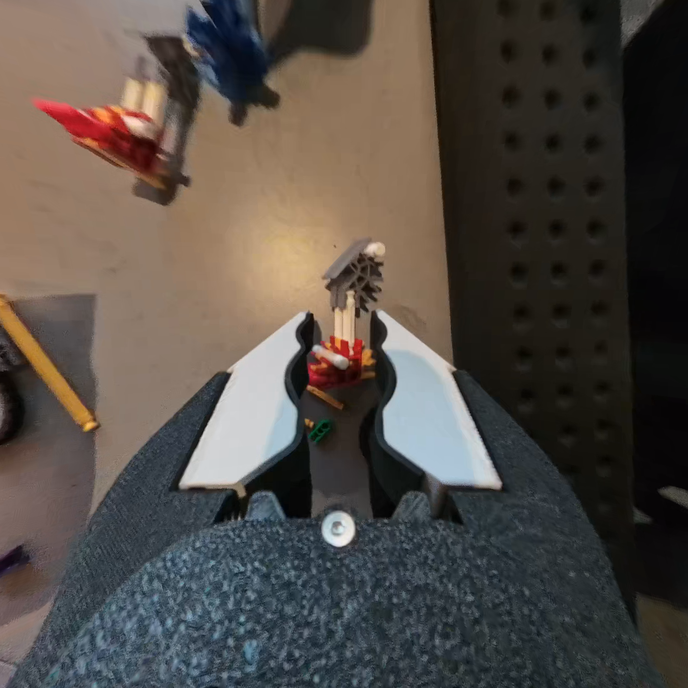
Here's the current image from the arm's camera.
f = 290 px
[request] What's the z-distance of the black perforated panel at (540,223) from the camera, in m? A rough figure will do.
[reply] 0.15 m
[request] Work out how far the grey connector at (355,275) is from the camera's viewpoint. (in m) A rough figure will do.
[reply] 0.14 m
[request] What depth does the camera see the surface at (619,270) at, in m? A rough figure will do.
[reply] 0.16 m
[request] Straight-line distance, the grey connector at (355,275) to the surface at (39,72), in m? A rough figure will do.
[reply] 0.20 m
